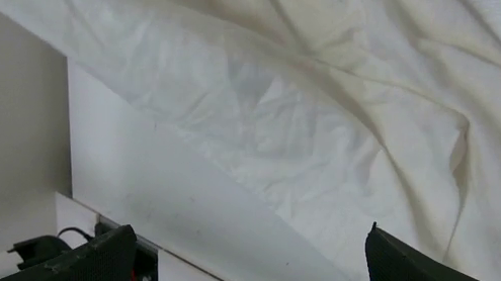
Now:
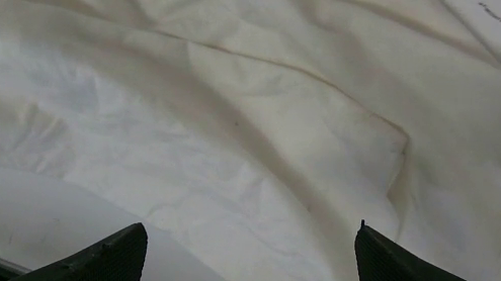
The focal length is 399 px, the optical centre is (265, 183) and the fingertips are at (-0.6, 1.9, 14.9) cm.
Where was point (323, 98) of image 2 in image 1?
[416, 104]
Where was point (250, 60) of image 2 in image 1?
[370, 81]
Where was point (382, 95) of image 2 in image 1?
[457, 101]
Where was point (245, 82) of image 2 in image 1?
[365, 94]
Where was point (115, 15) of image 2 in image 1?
[288, 45]
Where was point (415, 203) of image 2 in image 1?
[473, 181]
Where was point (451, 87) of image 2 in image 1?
out of view
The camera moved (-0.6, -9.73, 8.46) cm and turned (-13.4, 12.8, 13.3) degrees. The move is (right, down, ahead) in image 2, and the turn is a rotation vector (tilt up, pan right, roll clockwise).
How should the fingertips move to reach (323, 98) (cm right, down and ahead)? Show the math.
Same point in image 1: (416, 104)
Lens distortion: small
Without the rotation = (416, 104) rotated by (13.4, -12.8, -13.3) degrees = (296, -16)
Disparity in y = -16 − 98 = -114 px
Pixels from centre = -16 − 183 = -199 px
Depth = (focal length × move down − pixels from centre × move ahead) ÷ disparity = (399 × (-9.73) − (-199) × 8.46) ÷ (-114) = (-3882.27 − (-1683.54)) ÷ (-114) = -2198.73 ÷ (-114) = 19.3 cm
Right of the camera = (x − centre x) × depth ÷ focal length = (323 − 265) × 19.3 ÷ 399 = 2.8 cm
Down from the camera = (y − centre y) × depth ÷ focal length = (98 − 183) × 19.3 ÷ 399 = -4.1 cm
Offset = (right, down, depth) − fingertips = (2.8, -4.1, 19.3) − (-0.6, 1.9, 14.9) = (3.4, -6.0, 4.4) cm
Would the fingertips close on that exact spot? no
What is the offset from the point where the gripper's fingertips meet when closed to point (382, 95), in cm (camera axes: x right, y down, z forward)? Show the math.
Same point in image 1: (457, 101)
Lens distortion: small
Without the rotation = (457, 101) rotated by (13.4, -12.8, -13.3) degrees = (334, -26)
Disparity in y = -26 − 95 = -121 px
Pixels from centre = -26 − 183 = -209 px
Depth = (focal length × move down − pixels from centre × move ahead) ÷ disparity = (399 × (-9.73) − (-209) × 8.46) ÷ (-121) = (-3882.27 − (-1768.14)) ÷ (-121) = -2114.13 ÷ (-121) = 17.5 cm
Right of the camera = (x − centre x) × depth ÷ focal length = (382 − 265) × 17.5 ÷ 399 = 5.1 cm
Down from the camera = (y − centre y) × depth ÷ focal length = (95 − 183) × 17.5 ÷ 399 = -3.9 cm
Offset = (right, down, depth) − fingertips = (5.1, -3.9, 17.5) − (-0.6, 1.9, 14.9) = (5.7, -5.8, 2.6) cm
Would the fingertips close on that exact spot? no
